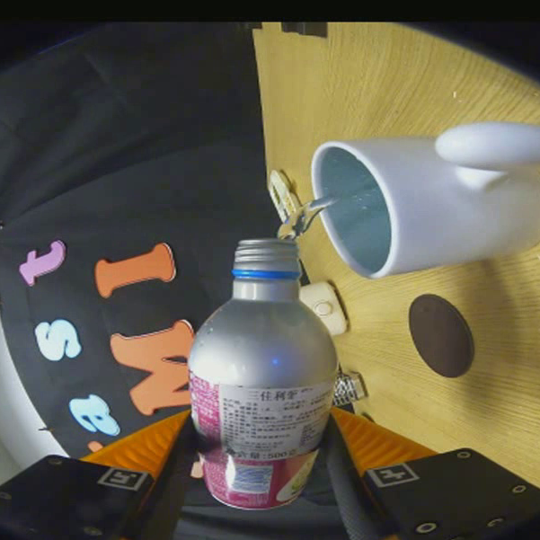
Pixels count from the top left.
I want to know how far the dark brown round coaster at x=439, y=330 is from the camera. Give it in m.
0.244 m

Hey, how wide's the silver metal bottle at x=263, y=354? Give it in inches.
2.3 in

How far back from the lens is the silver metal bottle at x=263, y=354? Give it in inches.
4.0 in

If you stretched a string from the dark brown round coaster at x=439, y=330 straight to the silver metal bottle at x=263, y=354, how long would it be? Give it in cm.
23.1 cm

